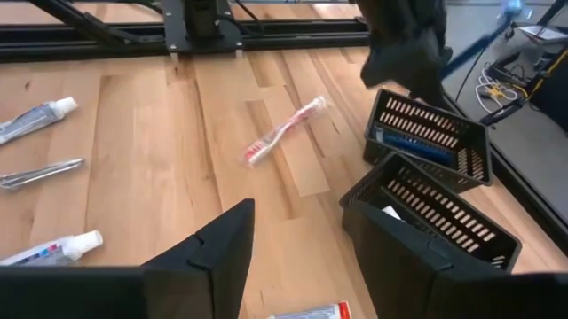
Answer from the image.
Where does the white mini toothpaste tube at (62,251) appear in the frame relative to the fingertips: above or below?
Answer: below
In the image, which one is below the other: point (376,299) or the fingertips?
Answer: point (376,299)
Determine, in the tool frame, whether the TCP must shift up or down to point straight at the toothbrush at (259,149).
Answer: down
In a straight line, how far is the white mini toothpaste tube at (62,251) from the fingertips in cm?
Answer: 26.0 centimeters
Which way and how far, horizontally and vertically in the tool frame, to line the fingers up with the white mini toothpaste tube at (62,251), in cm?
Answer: 20.6 centimeters left / 11.0 centimeters down
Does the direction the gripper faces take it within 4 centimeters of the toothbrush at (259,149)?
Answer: no
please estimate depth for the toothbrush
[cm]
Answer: 36.7 centimeters
